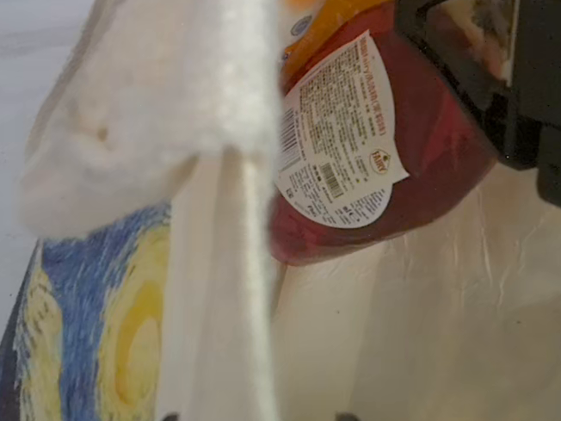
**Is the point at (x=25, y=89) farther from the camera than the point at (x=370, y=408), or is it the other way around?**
That would be the point at (x=25, y=89).

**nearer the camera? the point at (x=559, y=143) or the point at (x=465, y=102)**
The point at (x=559, y=143), it seems.

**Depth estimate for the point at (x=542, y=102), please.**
That's 12.7 cm.

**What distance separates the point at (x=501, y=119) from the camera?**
Roughly 16.1 cm.

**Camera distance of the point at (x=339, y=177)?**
23.7 cm, roughly.

